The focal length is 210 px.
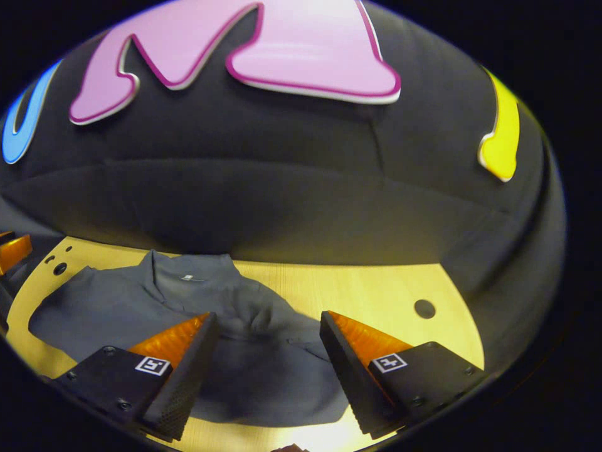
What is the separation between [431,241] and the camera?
1.214ft

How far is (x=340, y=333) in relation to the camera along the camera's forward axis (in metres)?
0.11

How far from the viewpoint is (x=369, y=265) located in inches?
16.71

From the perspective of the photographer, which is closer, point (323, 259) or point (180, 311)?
point (180, 311)

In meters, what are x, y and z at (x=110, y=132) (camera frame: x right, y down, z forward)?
(-0.215, -0.132, 0.130)

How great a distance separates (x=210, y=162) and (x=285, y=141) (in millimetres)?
87

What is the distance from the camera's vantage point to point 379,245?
1.186 ft

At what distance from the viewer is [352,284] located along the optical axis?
0.38m

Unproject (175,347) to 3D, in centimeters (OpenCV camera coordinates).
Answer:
(-6.4, 7.6, 7.5)

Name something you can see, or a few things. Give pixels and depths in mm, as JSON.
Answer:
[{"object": "dark grey garment", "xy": [130, 307], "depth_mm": 221}, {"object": "collar", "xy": [187, 267], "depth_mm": 328}, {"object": "pale wooden table", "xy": [362, 295], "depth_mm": 353}]

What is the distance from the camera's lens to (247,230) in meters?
0.30

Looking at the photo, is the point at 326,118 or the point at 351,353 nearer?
the point at 351,353

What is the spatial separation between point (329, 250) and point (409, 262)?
23.2cm

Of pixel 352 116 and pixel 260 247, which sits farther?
pixel 260 247

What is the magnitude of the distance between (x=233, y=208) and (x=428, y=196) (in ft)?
0.97

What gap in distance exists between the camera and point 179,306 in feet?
0.84

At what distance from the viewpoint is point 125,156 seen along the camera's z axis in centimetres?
16.3

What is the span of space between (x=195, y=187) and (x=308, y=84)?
0.19 m
